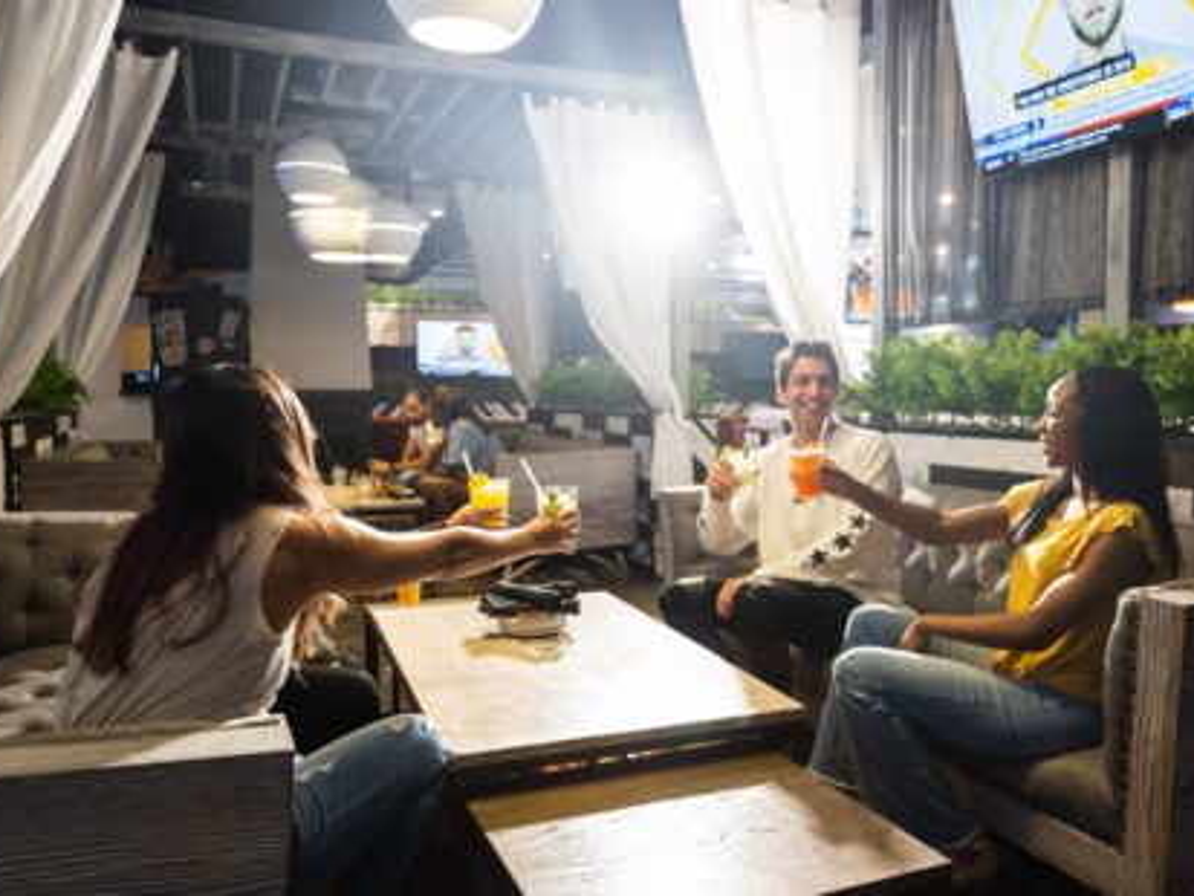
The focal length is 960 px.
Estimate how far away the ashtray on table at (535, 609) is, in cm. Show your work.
Opposite edges: (478, 607), (580, 608)
Actual span ≈ 27.3 cm
Apparent span = sqrt((580 - 478)^2 + (608 - 607)^2) = 102 px
Distance from the camera = focal length * actual span / apparent span = 960 * 27.3 / 102 = 256.9 cm
